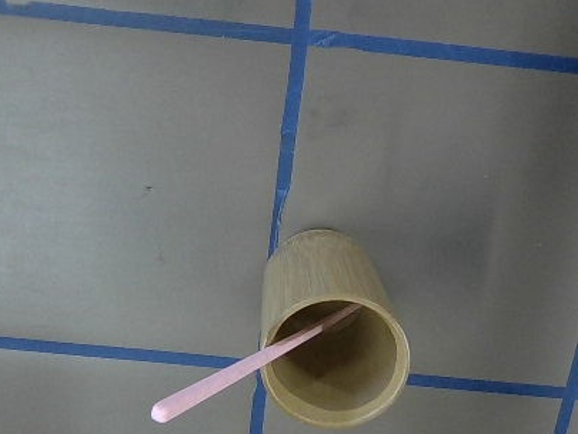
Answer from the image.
Along the camera's viewing axis, the surface at (x=153, y=36) is 0.44 m out.
Along the camera's viewing axis, the surface at (x=191, y=334) is 0.49 m out.
Along the camera's viewing axis, the surface at (x=417, y=223) is 0.47 m out.
Along the camera's viewing axis, the surface at (x=244, y=172) is 0.46 m out.
Along the camera's viewing axis, the surface at (x=214, y=7) is 0.44 m out.
